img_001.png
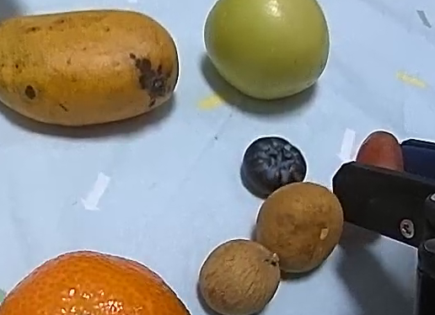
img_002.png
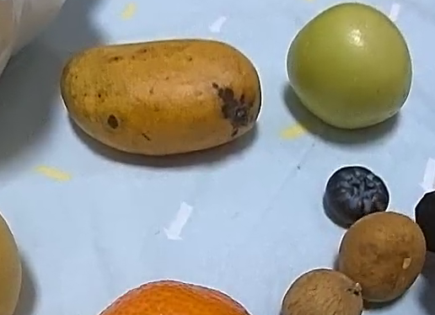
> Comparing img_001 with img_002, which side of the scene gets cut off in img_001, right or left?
Left.
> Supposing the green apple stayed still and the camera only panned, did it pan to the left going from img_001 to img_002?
Yes.
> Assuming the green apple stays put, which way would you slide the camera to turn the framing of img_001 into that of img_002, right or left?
Left.
